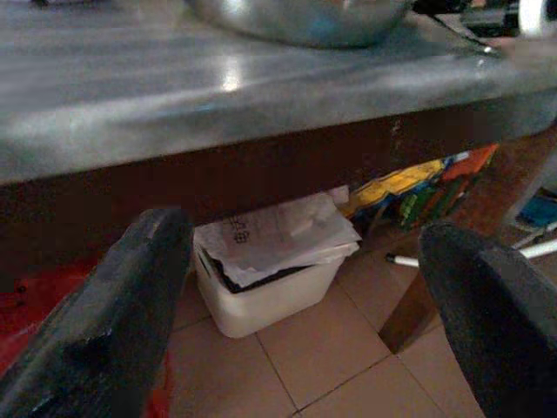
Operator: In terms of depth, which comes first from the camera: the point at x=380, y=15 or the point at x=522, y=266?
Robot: point at x=522, y=266
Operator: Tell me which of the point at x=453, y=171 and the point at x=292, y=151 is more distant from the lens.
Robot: point at x=453, y=171
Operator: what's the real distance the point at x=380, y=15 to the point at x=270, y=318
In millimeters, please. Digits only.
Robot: 764
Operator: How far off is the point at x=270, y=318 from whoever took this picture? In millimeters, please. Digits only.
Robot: 848
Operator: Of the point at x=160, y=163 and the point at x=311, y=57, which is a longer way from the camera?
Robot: point at x=311, y=57
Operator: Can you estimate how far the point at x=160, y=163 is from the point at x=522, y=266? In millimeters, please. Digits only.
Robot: 114
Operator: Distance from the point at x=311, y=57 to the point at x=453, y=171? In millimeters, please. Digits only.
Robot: 1018
